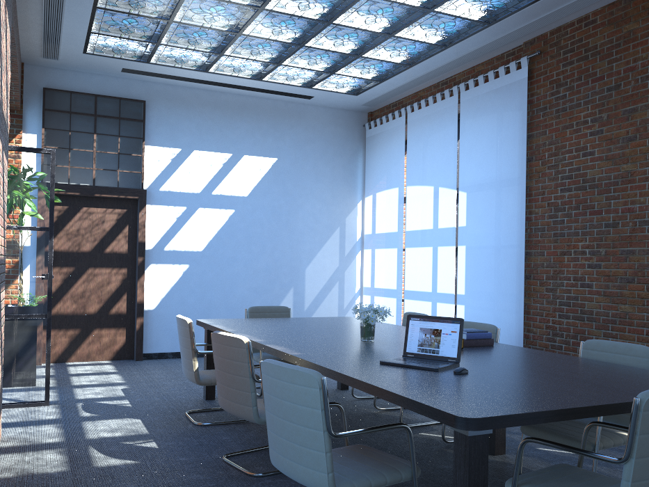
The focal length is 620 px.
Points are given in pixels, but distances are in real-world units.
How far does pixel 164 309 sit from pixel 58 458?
4.73 meters

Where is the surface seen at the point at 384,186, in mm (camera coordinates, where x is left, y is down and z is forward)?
(-942, -890, 9719)

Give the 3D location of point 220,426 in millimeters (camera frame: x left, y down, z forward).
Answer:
(890, 1565, 5226)

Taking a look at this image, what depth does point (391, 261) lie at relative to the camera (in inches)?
372

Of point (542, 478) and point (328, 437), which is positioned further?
point (542, 478)

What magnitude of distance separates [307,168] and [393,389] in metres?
7.36

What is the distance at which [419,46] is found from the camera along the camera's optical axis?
7351 mm

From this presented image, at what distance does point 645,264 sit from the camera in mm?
5548

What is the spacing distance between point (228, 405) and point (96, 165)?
5.52 metres

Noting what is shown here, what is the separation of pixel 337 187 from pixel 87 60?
13.6 ft

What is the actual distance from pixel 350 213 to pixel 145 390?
480cm

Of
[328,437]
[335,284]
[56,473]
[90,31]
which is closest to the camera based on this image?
[328,437]

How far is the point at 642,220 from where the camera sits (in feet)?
18.4

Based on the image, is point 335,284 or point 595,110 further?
point 335,284

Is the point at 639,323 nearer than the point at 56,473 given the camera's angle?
No

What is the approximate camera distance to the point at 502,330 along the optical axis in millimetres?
7117

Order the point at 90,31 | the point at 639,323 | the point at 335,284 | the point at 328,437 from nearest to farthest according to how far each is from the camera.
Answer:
the point at 328,437 → the point at 639,323 → the point at 90,31 → the point at 335,284

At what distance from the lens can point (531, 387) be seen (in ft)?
9.84

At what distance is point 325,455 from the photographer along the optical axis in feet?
8.83

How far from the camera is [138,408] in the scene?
19.1 feet

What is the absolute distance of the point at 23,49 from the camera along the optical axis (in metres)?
7.74

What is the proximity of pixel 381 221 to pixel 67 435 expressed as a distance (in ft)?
19.7

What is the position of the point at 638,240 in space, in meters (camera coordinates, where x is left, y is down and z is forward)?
(-2.88, -0.03, 5.63)
